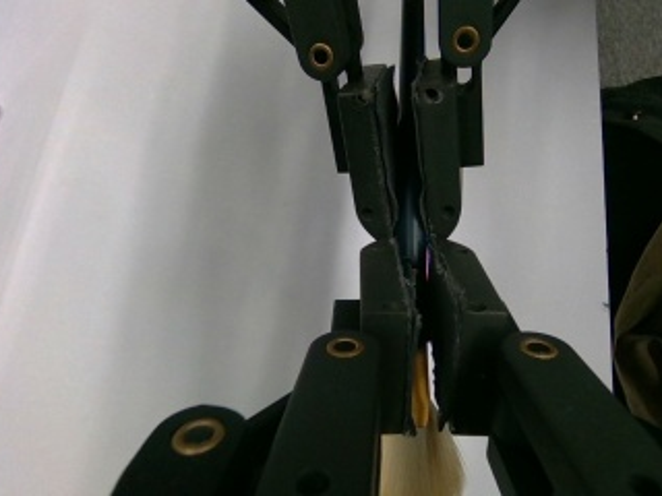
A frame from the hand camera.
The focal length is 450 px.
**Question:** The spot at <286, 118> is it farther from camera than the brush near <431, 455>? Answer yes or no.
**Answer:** yes

